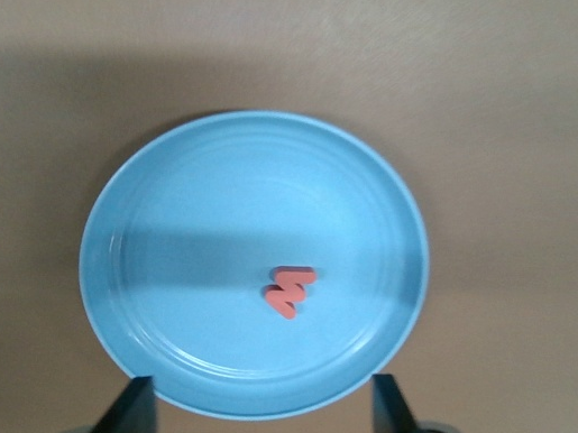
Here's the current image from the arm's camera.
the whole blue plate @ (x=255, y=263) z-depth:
26.0cm
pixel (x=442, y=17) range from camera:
23.0cm
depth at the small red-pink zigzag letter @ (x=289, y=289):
26.3cm
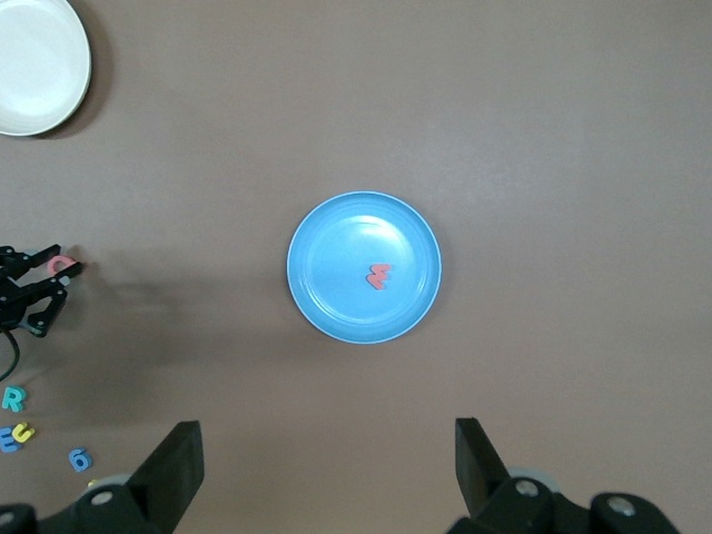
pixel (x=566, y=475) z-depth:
59.3cm
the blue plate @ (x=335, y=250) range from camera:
56.6cm
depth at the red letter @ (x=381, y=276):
56.6cm
